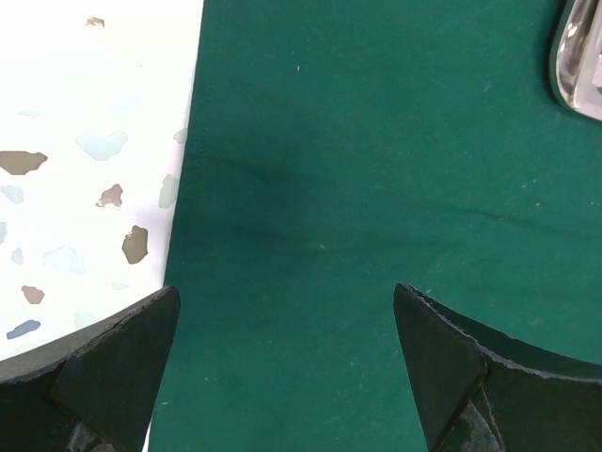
From this vantage point, how far off is the spot at <415, 84> in mm?
200

Need depth of the spot at <57, 205> from the camera. Report lengths in mm.
170

At what distance from the camera does the spot at <173, 284> appear in mm?
196

State how much farther from the camera the spot at <293, 249> is than the spot at <316, 39>. Report lengths in mm.
30

If I'm looking through this camera, how far away is the spot at <152, 168> in mm?
177

